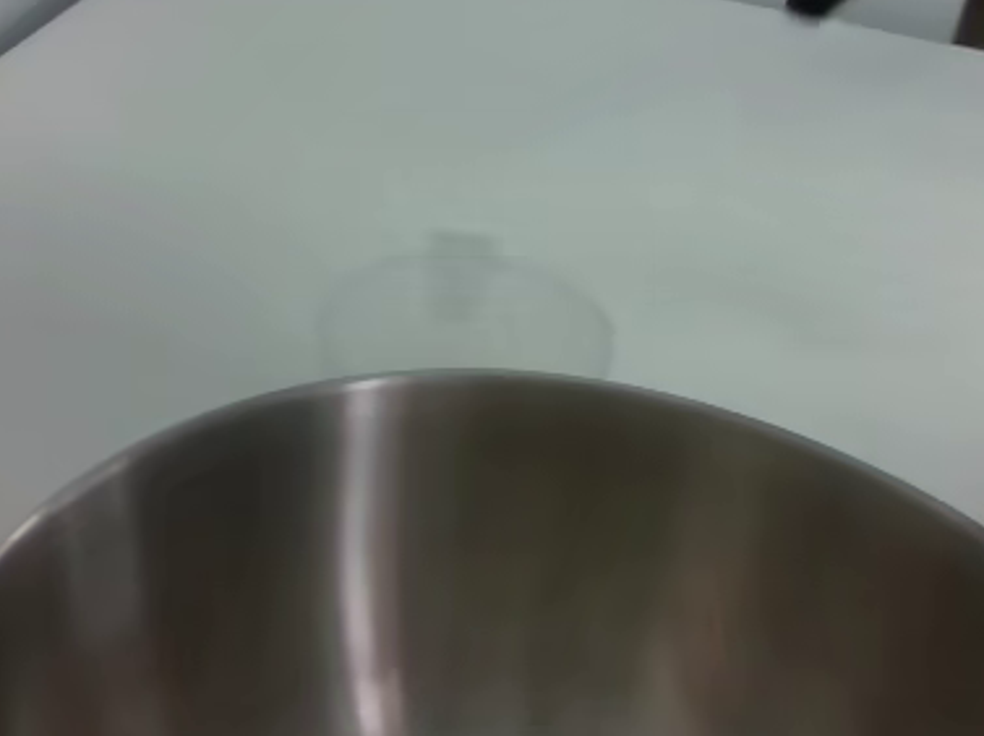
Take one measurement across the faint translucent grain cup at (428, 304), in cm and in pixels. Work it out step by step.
Physical size ≈ 9.1 cm
Edge pixels: (325, 303), (599, 306)
Apparent size = √((599 - 325)² + (306 - 303)²) = 274 px
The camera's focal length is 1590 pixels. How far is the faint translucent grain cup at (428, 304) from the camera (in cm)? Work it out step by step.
Depth = focal length · physical size / apparent size = 1590 · 9.1 / 274 = 52.8 cm
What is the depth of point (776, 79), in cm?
68.2
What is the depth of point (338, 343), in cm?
49.9
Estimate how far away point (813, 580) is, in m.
0.332
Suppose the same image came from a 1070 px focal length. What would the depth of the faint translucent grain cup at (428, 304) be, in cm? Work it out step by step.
Depth = focal length · physical size / apparent size = 1070 · 9.1 / 274 = 35.5 cm
